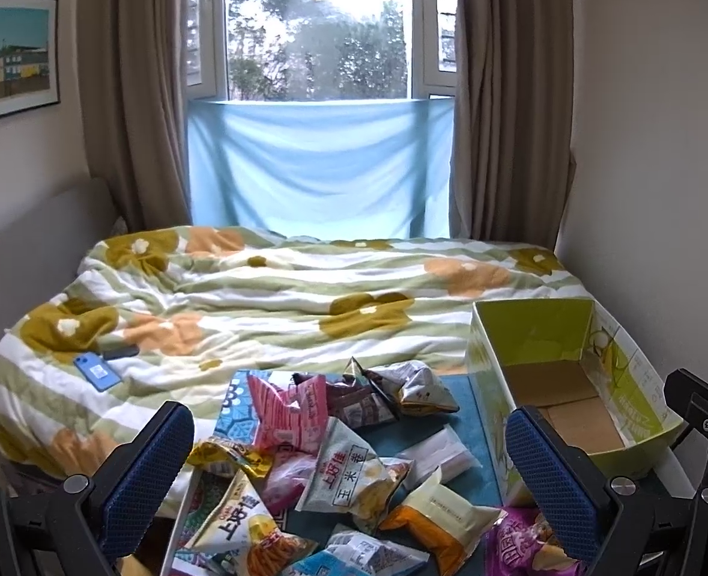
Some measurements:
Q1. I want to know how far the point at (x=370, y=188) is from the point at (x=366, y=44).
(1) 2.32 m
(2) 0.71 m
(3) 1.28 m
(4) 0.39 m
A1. 2

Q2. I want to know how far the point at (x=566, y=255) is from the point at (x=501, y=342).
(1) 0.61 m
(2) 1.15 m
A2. 2

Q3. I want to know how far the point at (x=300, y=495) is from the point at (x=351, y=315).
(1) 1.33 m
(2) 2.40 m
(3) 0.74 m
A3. 3

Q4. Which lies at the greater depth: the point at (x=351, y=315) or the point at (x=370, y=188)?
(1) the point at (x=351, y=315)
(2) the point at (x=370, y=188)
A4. 2

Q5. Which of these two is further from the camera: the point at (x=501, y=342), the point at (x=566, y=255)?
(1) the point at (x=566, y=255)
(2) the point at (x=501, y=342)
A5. 1

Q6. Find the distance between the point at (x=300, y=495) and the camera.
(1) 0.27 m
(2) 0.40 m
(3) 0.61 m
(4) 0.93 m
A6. 2

